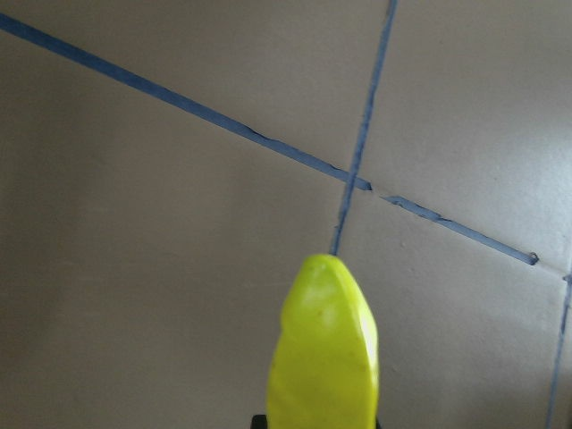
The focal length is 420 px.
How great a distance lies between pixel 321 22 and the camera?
1.211ft

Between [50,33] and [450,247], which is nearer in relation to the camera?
[50,33]

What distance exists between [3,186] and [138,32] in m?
0.141

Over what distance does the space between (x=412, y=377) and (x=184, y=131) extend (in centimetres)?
31.7

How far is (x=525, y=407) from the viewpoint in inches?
19.16

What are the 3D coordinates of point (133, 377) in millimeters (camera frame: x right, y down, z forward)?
(-110, 116, 298)

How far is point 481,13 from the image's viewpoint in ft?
1.511

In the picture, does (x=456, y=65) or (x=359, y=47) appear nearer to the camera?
(x=359, y=47)

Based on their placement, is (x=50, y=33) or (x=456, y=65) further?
(x=456, y=65)

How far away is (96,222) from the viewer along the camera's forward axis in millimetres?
289

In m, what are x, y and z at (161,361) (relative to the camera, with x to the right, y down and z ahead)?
(-0.092, 0.107, 0.307)

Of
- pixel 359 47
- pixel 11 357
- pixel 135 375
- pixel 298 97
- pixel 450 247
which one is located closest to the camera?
pixel 11 357

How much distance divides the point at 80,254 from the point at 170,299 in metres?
0.070

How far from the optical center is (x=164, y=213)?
0.309 m

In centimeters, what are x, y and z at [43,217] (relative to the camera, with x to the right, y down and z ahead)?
(-16.1, 0.0, 27.5)

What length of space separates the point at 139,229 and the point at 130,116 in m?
0.081

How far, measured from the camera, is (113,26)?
0.294m

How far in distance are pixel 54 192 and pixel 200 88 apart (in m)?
0.130

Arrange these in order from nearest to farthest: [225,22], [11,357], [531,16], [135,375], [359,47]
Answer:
[11,357] → [135,375] → [225,22] → [359,47] → [531,16]

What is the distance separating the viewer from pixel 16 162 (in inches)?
10.56

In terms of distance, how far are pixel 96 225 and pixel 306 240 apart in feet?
0.544

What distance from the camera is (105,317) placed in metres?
0.291

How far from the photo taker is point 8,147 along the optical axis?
0.266 meters
